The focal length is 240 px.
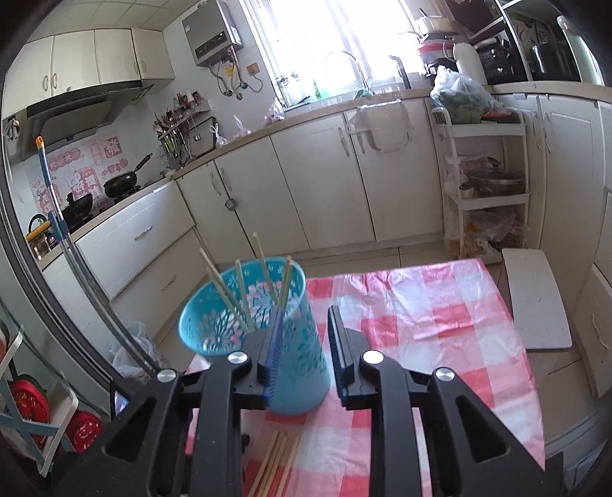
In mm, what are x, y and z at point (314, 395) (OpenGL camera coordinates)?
(10, -157, -232)

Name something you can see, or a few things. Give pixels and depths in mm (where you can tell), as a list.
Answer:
- mop handle (72,249)
- teal openwork basket (303,363): 199 mm

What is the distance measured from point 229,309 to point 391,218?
1020 mm

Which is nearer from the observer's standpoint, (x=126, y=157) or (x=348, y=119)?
(x=348, y=119)

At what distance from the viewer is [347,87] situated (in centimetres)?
127.1

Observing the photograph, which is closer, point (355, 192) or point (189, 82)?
point (355, 192)

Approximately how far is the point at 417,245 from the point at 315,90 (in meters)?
1.205

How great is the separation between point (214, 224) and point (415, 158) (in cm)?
120.5

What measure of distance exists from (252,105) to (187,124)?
0.567 meters

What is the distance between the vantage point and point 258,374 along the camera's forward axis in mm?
75

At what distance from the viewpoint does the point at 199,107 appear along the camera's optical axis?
1406 mm

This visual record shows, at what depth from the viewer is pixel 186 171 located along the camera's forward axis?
1243 millimetres

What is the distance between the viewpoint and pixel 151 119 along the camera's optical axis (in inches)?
57.08

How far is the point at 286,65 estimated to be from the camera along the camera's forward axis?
1.250 m

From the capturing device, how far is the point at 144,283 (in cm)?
104.8

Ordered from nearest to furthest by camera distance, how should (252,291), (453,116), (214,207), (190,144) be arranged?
(252,291) < (453,116) < (214,207) < (190,144)

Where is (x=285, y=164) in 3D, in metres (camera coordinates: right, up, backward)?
(-0.102, 0.452, -1.096)

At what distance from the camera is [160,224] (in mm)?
1167
